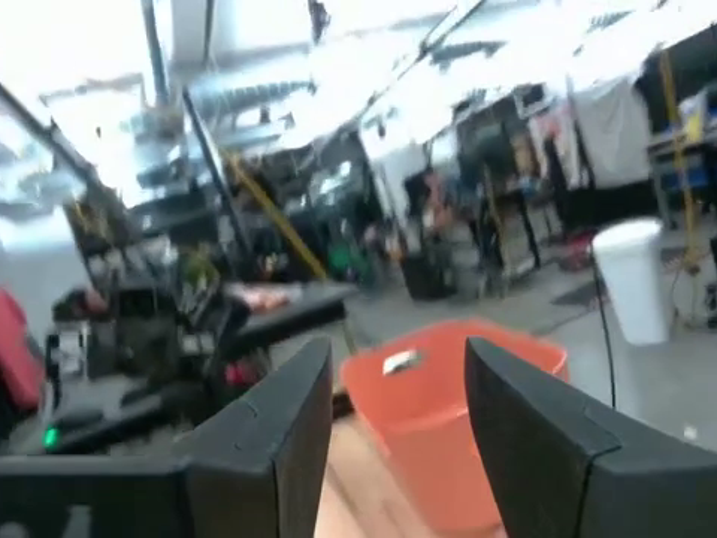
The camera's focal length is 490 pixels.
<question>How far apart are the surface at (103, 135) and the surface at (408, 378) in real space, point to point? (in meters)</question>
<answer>5.02 m.</answer>
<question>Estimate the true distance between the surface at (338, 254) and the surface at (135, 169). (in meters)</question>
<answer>2.27 m.</answer>
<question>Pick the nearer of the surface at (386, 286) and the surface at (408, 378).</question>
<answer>The surface at (408, 378).</answer>
